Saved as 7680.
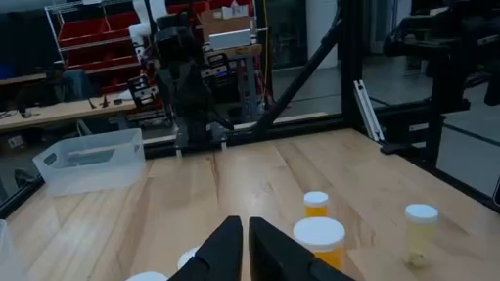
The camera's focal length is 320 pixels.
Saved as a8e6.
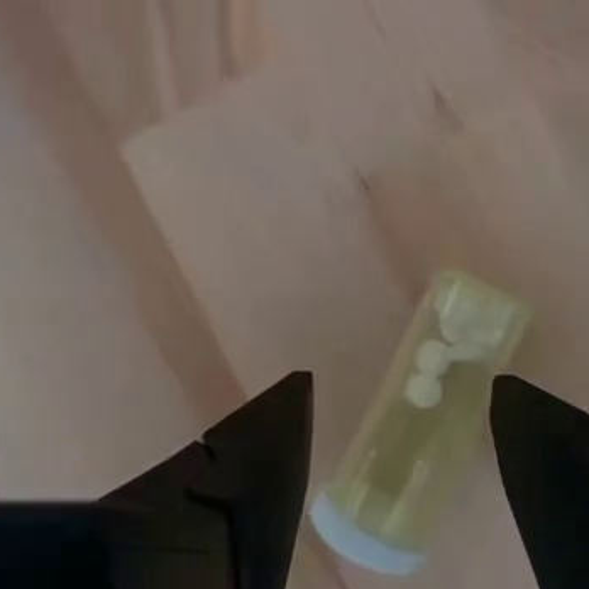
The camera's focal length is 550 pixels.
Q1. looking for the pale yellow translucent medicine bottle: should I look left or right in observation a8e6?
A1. right

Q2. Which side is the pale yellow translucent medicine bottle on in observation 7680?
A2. right

